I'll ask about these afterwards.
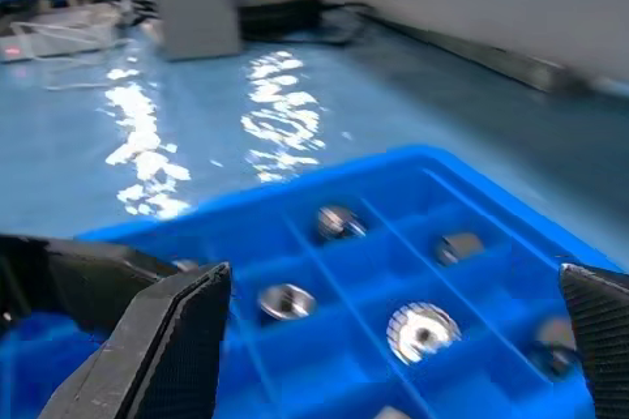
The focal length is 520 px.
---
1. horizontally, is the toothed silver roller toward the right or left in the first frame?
right
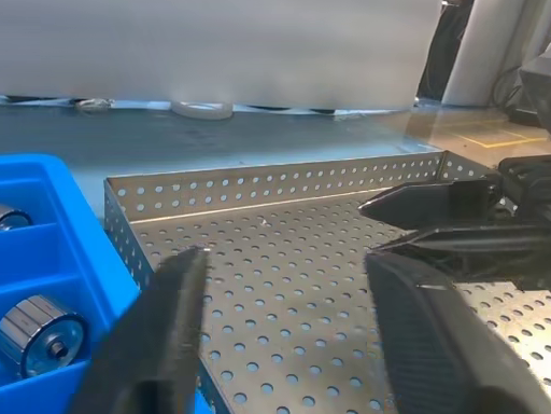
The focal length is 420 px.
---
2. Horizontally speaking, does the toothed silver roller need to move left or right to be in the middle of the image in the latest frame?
right
